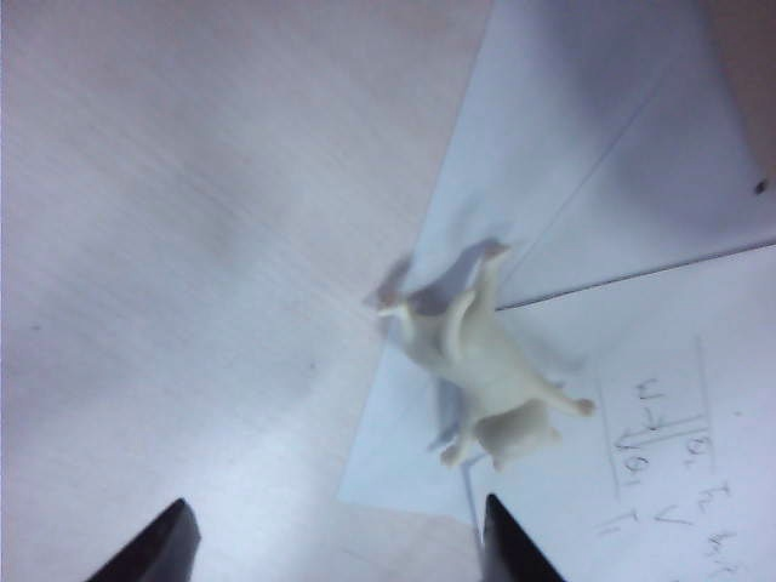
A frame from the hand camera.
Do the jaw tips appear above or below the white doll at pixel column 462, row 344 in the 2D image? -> The jaw tips appear below the white doll at pixel column 462, row 344 in the 2D image.
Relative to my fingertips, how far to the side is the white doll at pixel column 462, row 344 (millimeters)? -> In the left-right direction, the white doll at pixel column 462, row 344 is displaced from the claw by 24mm to the right.
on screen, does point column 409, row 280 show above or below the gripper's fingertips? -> In the camera image, point column 409, row 280 is above the gripper's fingertips.
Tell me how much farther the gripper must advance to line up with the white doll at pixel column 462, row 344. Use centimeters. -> The axial distance from the jaws to the white doll at pixel column 462, row 344 is 4.5cm.
